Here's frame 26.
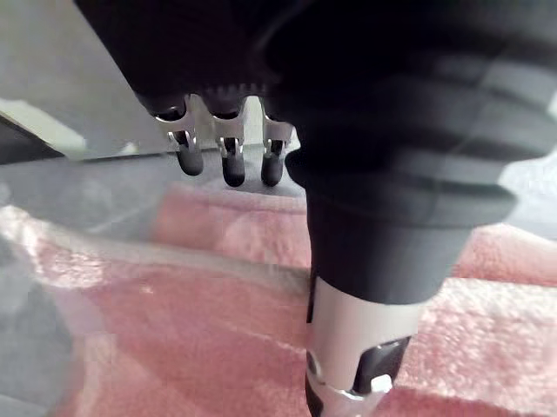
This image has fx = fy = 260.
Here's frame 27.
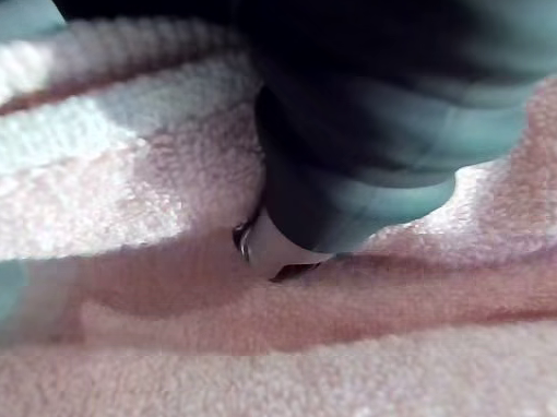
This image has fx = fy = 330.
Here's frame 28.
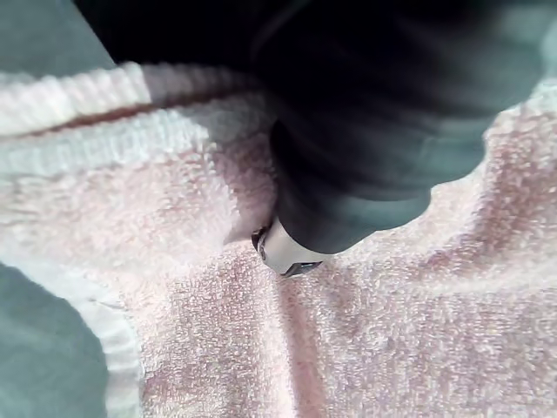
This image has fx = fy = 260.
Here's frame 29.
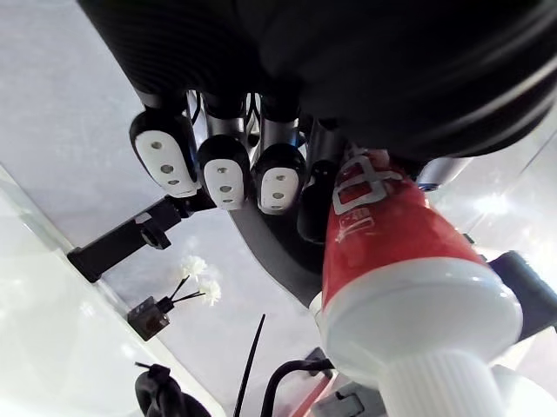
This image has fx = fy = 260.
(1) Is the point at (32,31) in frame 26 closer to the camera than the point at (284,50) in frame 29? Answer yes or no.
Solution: No
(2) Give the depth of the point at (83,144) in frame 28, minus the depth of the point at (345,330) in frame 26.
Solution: 2.8 cm
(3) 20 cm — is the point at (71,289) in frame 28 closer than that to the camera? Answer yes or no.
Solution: Yes
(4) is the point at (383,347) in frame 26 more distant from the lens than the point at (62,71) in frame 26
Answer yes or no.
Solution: No
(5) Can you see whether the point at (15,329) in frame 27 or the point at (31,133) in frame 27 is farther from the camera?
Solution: The point at (15,329) in frame 27
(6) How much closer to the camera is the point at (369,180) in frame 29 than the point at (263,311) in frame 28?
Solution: 2.7 cm
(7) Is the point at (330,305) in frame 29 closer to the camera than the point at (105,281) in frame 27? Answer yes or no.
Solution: Yes
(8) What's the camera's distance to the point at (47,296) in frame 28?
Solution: 12.0 cm
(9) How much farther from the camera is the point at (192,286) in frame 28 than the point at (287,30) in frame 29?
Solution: 7.0 cm
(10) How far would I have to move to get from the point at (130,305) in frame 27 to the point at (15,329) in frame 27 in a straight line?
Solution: 4.4 cm
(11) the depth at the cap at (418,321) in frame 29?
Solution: 6.4 cm
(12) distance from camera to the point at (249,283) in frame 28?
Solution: 12.5 cm
